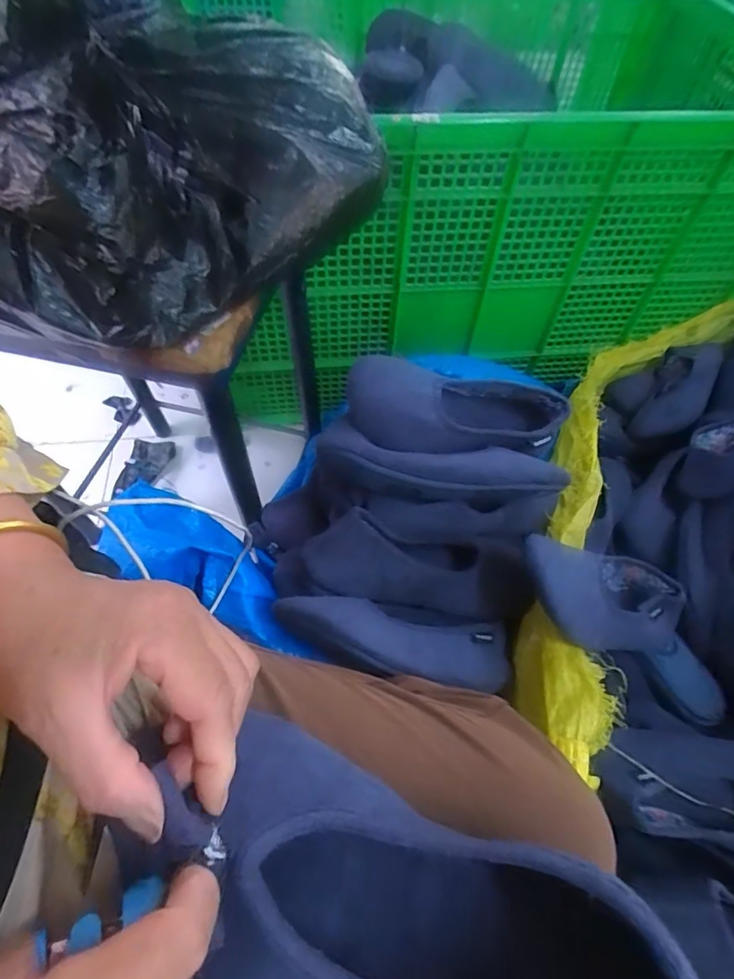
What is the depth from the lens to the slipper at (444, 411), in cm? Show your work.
Edges: (346, 393), (557, 435)
Physical size parallel to the image plane: about 21.7 cm
Apparent size = sqrt((557 - 346)^2 + (435 - 393)^2) = 215 px
Focal length: about 500 px
Distance = focal length * physical size / apparent size = 500 * 21.7 / 215 = 50.5 cm
